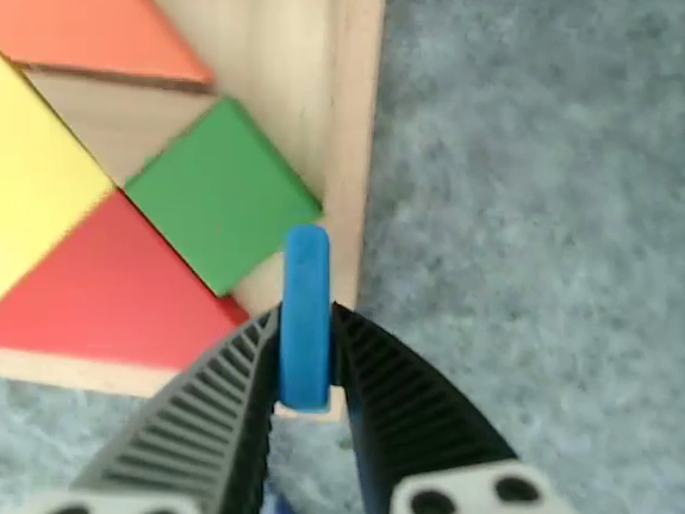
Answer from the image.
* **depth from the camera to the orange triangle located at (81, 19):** 12.4 cm
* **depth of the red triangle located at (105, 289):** 14.3 cm
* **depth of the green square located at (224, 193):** 13.2 cm
